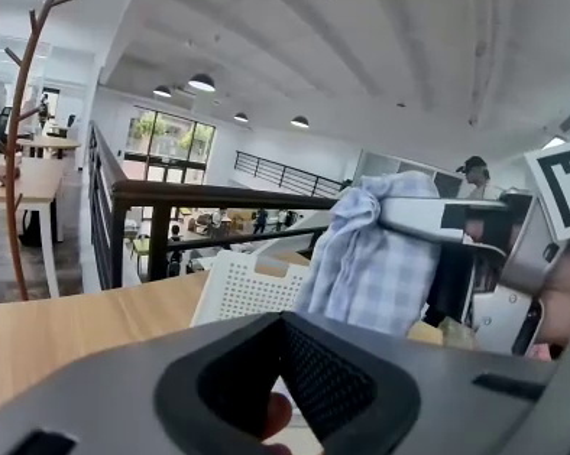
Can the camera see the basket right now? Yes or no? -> yes
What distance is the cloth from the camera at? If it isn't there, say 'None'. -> The depth is 0.6 feet.
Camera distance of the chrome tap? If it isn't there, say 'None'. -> None
